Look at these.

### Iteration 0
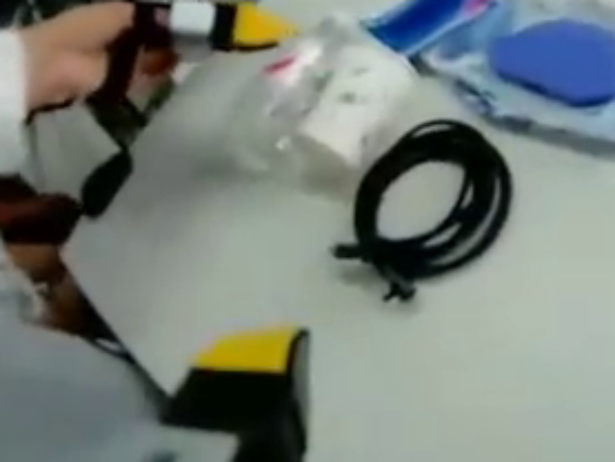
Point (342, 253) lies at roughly 27.5 cm from the camera.
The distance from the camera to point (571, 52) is 26.1 cm.

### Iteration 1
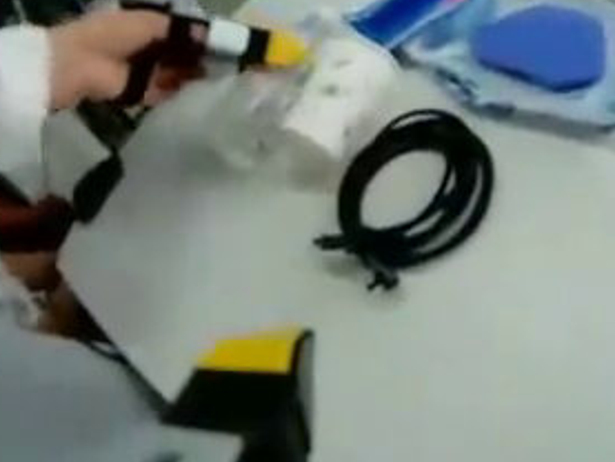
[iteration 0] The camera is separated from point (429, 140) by 29.9 cm.
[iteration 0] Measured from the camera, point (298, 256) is 32.3 cm away.
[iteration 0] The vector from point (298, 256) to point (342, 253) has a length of 5.5 cm.
